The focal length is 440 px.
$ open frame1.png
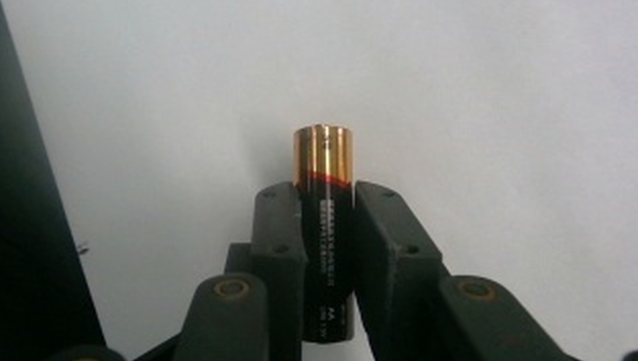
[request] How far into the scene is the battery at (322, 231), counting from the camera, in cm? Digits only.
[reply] 9.4
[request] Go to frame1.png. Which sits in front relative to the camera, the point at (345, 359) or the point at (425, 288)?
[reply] point at (425, 288)
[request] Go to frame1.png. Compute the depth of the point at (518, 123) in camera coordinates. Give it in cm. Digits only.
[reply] 14.5
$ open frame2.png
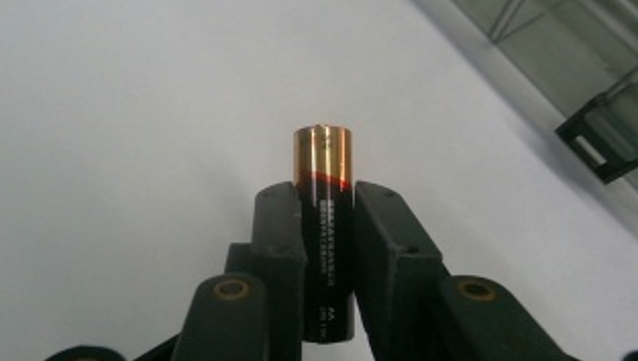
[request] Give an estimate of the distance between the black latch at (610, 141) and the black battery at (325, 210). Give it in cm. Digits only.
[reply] 11.7
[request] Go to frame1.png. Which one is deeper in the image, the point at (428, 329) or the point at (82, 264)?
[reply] point at (82, 264)
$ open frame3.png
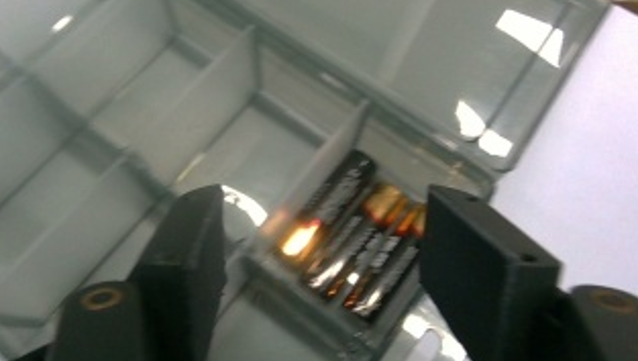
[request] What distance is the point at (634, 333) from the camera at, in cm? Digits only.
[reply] 5.9
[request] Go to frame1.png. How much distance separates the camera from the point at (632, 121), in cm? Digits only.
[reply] 14.8
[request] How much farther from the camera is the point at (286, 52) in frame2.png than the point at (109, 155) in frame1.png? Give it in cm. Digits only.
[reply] 5.9
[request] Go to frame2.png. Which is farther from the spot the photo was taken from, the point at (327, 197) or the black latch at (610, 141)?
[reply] black latch at (610, 141)
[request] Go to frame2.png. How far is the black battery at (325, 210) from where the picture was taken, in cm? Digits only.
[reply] 9.6
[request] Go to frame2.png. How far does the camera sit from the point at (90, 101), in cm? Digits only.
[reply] 17.9
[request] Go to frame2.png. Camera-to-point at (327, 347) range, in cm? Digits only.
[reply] 15.0
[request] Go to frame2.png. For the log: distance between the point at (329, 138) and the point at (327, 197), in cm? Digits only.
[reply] 1.3
